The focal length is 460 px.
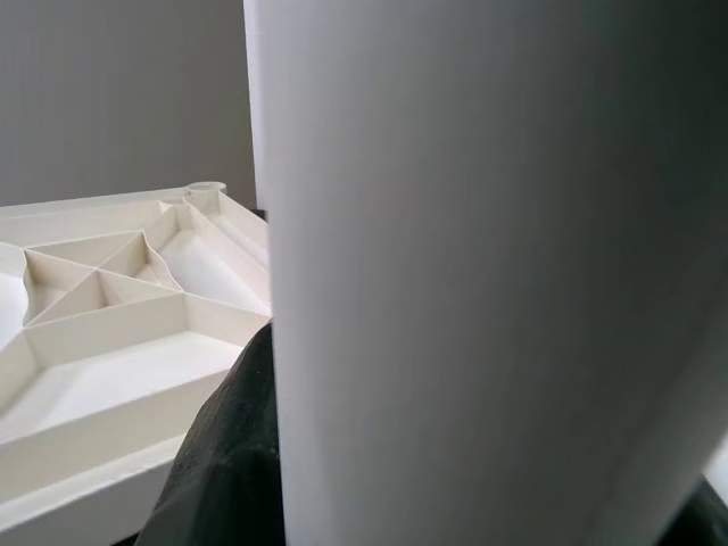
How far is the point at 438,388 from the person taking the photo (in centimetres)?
6.0

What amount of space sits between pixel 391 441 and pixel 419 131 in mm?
40

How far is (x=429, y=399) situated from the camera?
0.060 m

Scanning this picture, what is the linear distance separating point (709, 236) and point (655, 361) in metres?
0.016

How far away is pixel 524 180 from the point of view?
51 mm

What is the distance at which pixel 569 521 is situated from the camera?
6.6cm

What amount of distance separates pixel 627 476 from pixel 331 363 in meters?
0.046

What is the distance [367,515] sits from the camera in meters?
0.065

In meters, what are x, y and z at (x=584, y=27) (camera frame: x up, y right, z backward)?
(0.024, 0.022, -0.045)

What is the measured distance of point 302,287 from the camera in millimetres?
70

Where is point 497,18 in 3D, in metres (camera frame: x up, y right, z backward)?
(0.026, 0.014, -0.047)

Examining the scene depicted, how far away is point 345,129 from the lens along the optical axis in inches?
2.16

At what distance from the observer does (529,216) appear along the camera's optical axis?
5.2 cm

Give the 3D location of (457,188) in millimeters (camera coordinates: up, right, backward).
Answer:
(9, 11, -53)

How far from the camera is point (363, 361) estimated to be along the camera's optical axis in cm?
6.2

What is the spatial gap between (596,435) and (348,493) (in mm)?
35

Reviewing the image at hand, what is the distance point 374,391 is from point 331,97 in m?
0.038
